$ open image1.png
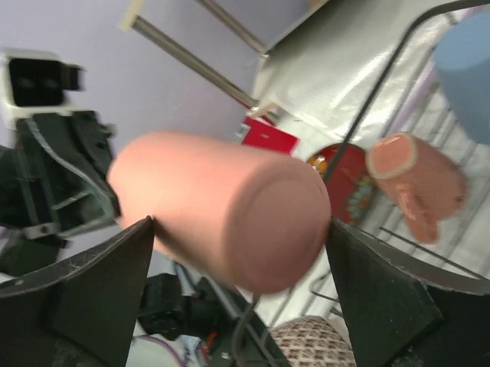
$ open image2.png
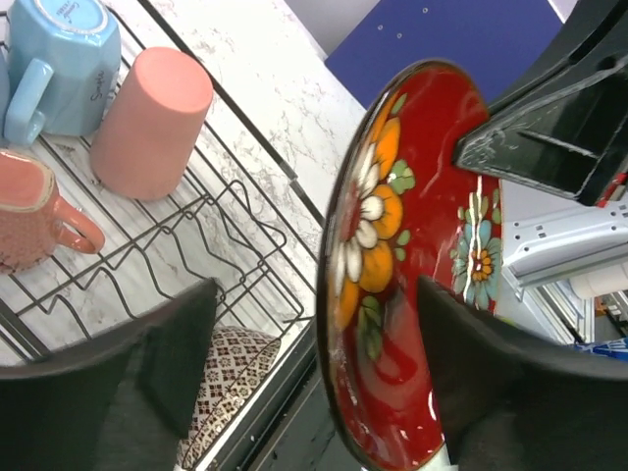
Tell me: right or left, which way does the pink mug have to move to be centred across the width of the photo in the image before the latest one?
left

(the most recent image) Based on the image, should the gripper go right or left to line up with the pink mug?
left

